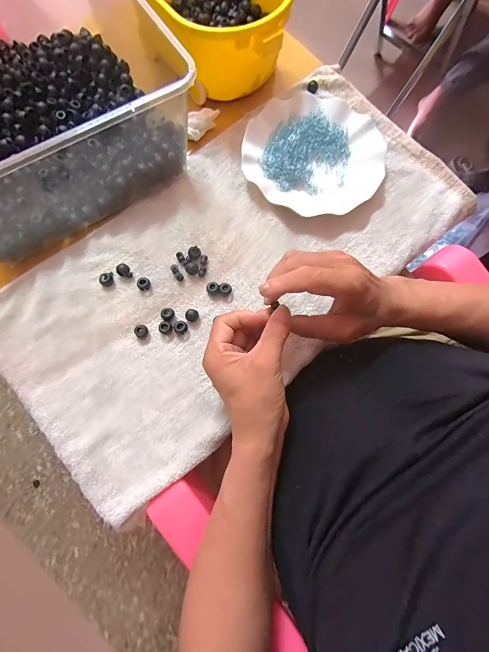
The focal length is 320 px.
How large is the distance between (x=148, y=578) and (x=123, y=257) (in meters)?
0.777

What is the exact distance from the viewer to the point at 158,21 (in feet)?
0.984

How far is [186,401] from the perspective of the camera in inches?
13.83

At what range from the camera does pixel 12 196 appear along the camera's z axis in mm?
396

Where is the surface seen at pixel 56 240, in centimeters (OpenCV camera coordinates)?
(-23.4, -10.7, 39.7)

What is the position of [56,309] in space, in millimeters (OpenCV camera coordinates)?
(-221, -19, 374)

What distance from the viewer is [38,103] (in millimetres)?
405

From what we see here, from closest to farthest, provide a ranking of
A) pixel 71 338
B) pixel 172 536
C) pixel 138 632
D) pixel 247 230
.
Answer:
pixel 172 536 < pixel 71 338 < pixel 247 230 < pixel 138 632

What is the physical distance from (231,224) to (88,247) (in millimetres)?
182

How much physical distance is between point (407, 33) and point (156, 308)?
1609 millimetres

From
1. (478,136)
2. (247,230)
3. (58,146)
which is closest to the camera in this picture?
(58,146)

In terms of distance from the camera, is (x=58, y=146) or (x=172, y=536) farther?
(x=172, y=536)

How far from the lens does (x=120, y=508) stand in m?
0.318

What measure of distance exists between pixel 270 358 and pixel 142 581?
78.3 cm

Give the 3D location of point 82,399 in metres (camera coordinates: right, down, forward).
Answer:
(-0.177, 0.080, 0.348)

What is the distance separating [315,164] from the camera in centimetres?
43.0

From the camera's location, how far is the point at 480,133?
1.397 metres

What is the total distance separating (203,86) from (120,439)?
1.516 feet

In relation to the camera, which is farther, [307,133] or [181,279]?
[307,133]

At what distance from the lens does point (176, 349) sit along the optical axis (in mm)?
368

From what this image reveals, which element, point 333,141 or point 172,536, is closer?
point 172,536

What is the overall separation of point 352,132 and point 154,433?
46.1 centimetres

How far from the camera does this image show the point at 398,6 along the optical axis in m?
1.181
